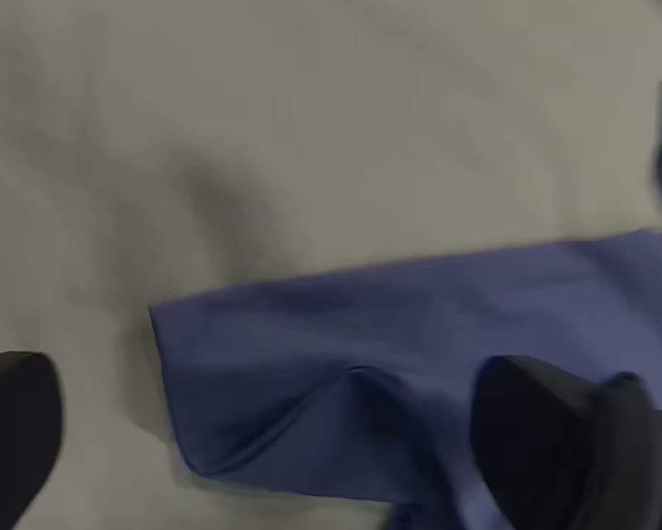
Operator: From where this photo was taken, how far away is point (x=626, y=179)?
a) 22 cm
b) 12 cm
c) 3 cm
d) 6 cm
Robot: a
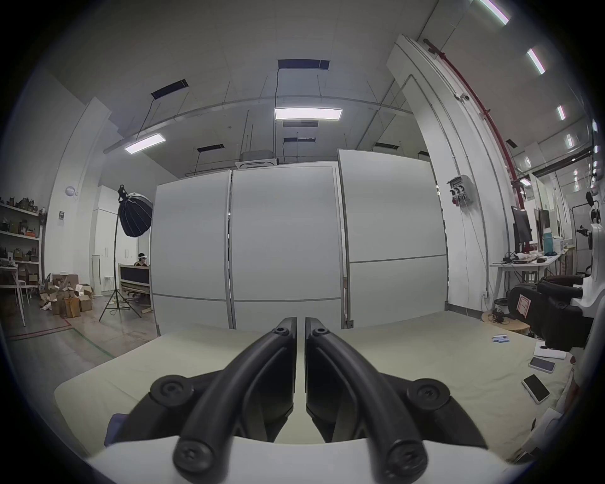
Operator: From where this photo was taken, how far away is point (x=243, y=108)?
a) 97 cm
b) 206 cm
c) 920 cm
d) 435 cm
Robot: d
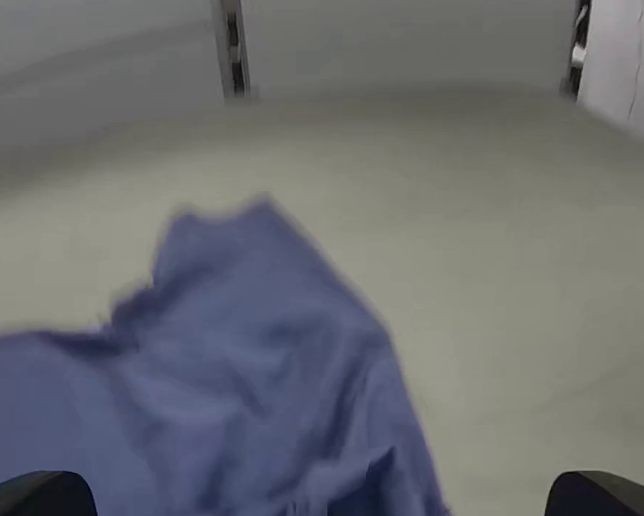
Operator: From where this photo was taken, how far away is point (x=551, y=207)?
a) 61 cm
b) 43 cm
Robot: b
